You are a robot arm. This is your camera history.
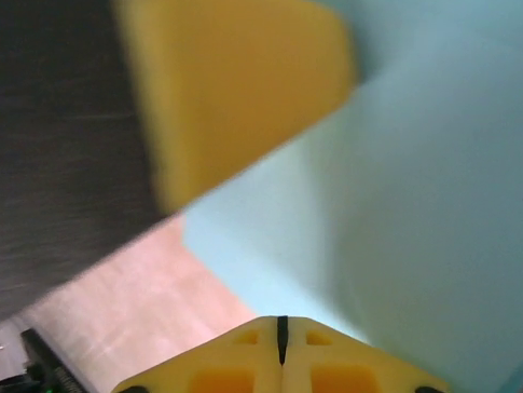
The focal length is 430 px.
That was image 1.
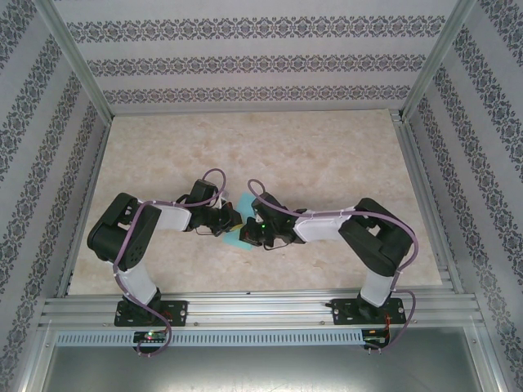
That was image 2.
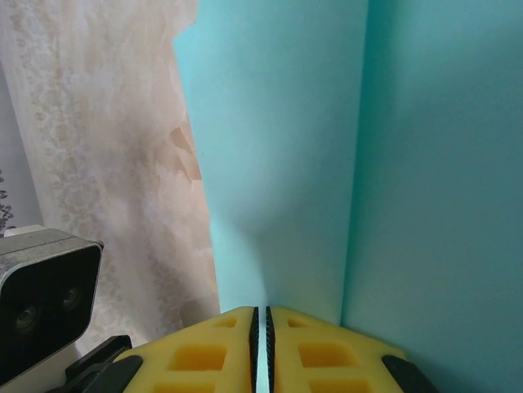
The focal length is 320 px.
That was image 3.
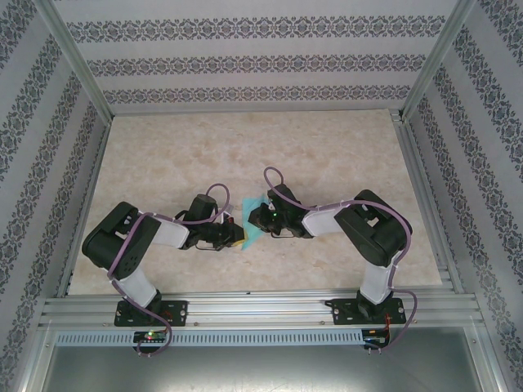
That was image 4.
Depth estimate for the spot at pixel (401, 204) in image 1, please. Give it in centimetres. 7.9
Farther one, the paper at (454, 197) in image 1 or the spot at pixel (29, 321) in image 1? spot at pixel (29, 321) in image 1
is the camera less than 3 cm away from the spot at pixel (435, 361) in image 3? Nope.
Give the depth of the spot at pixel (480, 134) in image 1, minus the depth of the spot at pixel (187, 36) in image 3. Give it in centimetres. -3.1
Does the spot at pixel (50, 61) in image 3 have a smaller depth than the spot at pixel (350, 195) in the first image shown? Nope.
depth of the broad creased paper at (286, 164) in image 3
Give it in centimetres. 7.8
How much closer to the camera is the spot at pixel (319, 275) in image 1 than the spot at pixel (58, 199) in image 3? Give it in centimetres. 25.4
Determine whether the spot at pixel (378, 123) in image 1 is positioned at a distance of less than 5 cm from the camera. Nope.
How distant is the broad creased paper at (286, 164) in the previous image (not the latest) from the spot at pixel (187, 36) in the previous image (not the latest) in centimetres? 5.2
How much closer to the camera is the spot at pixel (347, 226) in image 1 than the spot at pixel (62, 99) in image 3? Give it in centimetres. 15.1
